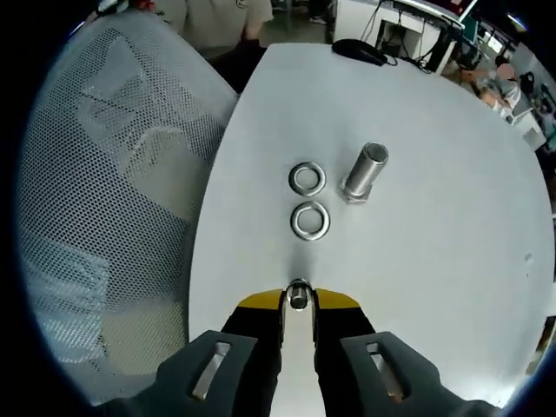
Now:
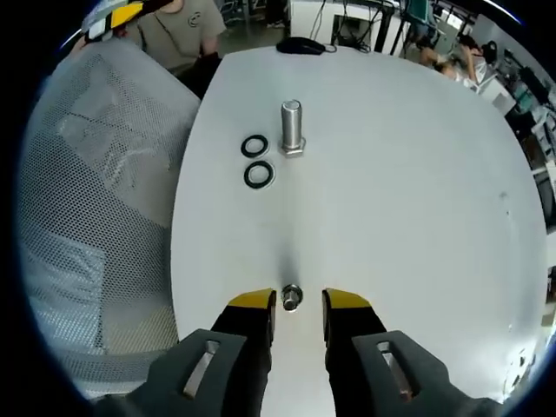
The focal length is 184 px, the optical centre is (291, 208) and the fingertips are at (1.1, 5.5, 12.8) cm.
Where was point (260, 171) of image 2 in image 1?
[313, 217]
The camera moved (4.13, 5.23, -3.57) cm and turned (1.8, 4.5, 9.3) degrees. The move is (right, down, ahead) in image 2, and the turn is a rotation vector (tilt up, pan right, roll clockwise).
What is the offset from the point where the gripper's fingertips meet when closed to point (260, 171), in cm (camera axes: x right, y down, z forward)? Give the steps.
In image 1: (313, 217)
Lens distortion: small
Corrected for the turn = (313, 217) rotated by (-1.8, -4.5, -9.3) degrees = (300, 220)
Disparity in y = 220 - 171 = 49 px
Pixels from centre = 220 - 208 = 12 px
Depth = (focal length × move down - pixels from centre × move ahead) / disparity = (184 × 5.23 - 12 × (-3.57)) / 49 = (962.32 - (-42.84)) / 49 = 1005.16 / 49 = 20.5 cm
Right of the camera ≈ -3.5 cm
Down from the camera ≈ -4.3 cm
From the fingertips = (right, down, depth) - fingertips = (-3.5, -4.3, 20.5) - (1.1, 5.5, 12.8) = (-4.6, -9.8, 7.7) cm
If I closed now, would that point be between the fingertips? no
